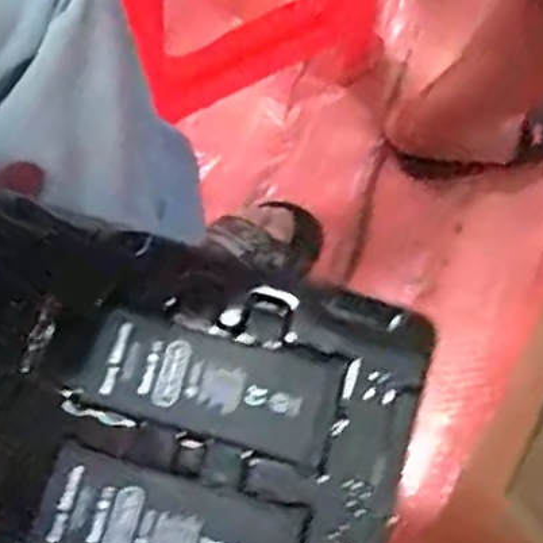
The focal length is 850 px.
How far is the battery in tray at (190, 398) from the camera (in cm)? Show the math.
Opposite edges: (90, 349), (331, 419)
Real span ≈ 10.1 cm
Span in the image = √((331 − 90)² + (419 − 349)²) = 251 px
Depth = focal length × real span / span in the image = 850 × 10.1 / 251 = 34.2 cm
